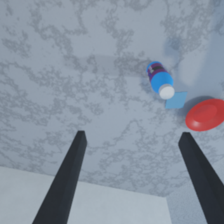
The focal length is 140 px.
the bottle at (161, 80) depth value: 11 in
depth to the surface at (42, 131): 22 in
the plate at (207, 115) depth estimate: 18 in
